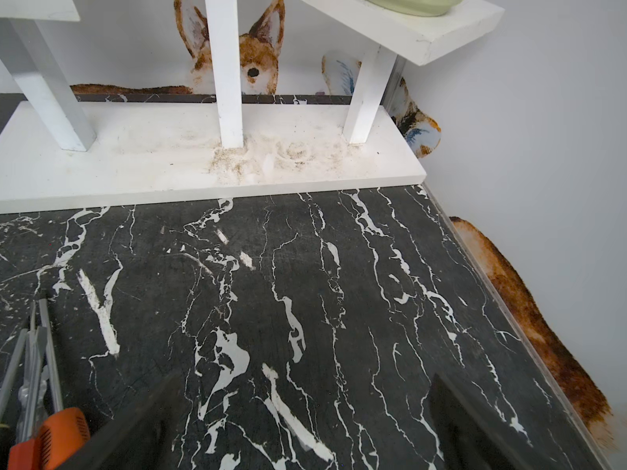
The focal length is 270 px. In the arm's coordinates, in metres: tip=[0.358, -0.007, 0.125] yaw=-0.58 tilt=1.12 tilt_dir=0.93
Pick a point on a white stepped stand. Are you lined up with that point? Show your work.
White stepped stand: pixel (185, 162)
Spot straight below the gripper: (287, 421)
Offset right in the picture ≈ -0.126 m
Offset up in the picture ≈ 0.215 m
Picture right, in the arm's axes = (cos(yaw), sin(yaw)) = (cos(-0.58), sin(-0.58)) = (0.836, -0.548)
Picture up, in the arm's axes = (-sin(yaw), cos(yaw)) = (0.548, 0.836)
Move = offset right · picture right + offset up · picture up = -0.126 · (0.836, -0.548) + 0.215 · (0.548, 0.836) = (0.012, 0.249) m
Target = tip + move = (0.358, -0.007) + (0.012, 0.249) = (0.370, 0.242) m
Distance to move = √(0.012² + 0.249²) = 0.249 m
Lined up (within 0.02 m)? 0.249 ≥ 0.02, so no
